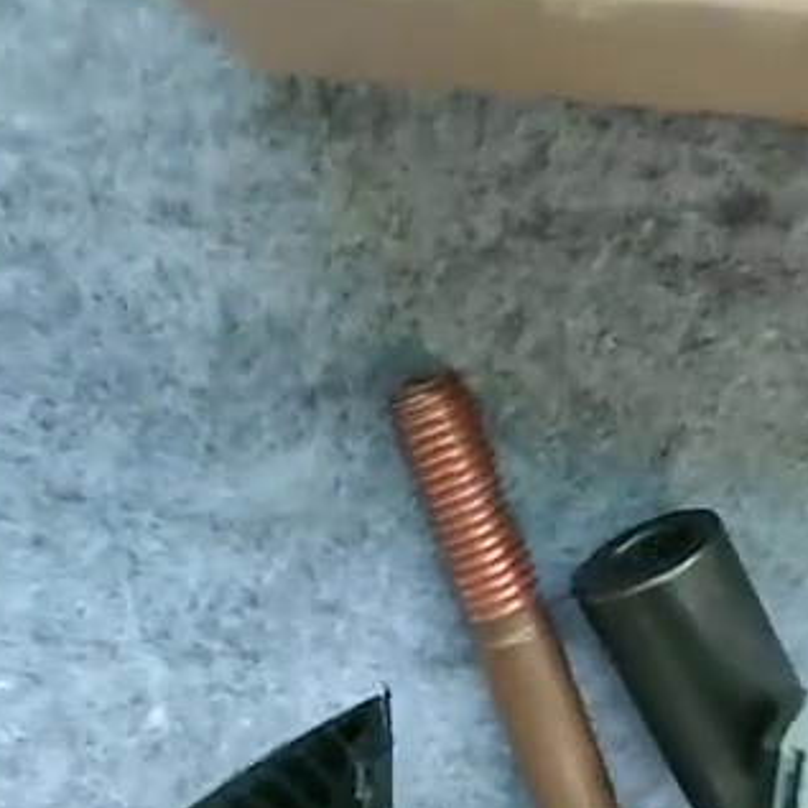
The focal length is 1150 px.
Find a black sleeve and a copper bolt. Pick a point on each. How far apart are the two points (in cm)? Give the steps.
Black sleeve: pixel (676, 630), depth ≈ 11.6 cm
Copper bolt: pixel (523, 676), depth ≈ 12.2 cm
Difference across the image ≈ 1.6 cm
Depth difference = 12.2 - 11.6 = 0.6 cm
Straight-line distance = √(difference across the image² + depth difference²) = √(1.6² + 0.6²) = 1.7 cm
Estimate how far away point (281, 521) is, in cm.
12.4
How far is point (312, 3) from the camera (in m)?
0.070
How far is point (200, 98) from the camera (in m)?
0.111
